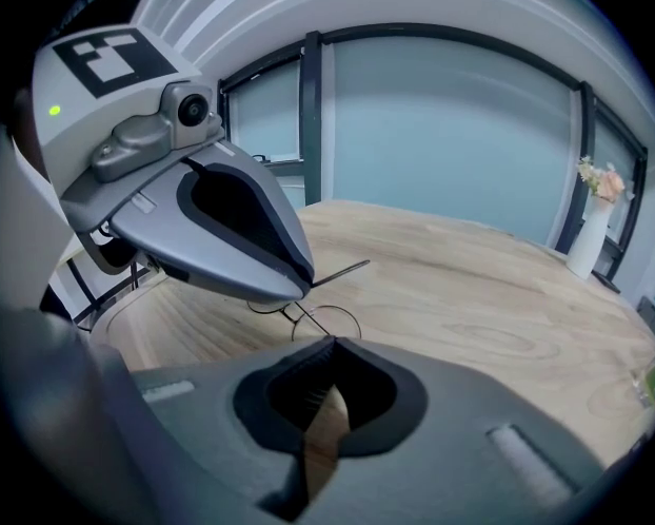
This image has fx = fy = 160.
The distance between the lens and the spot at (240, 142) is 1.088 meters.
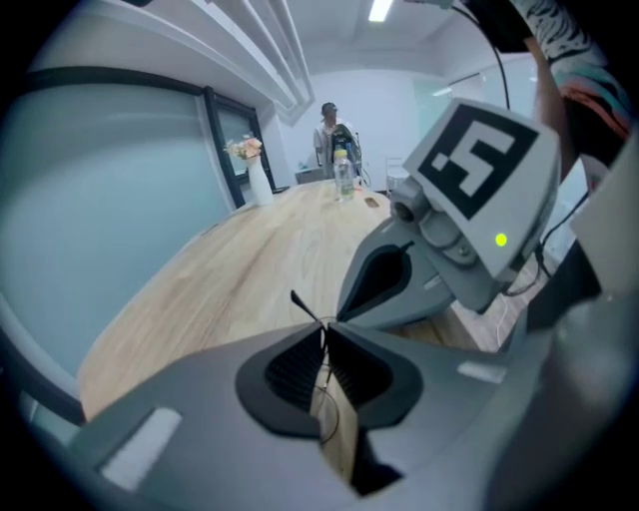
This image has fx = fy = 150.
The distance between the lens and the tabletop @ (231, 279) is 0.248 meters.
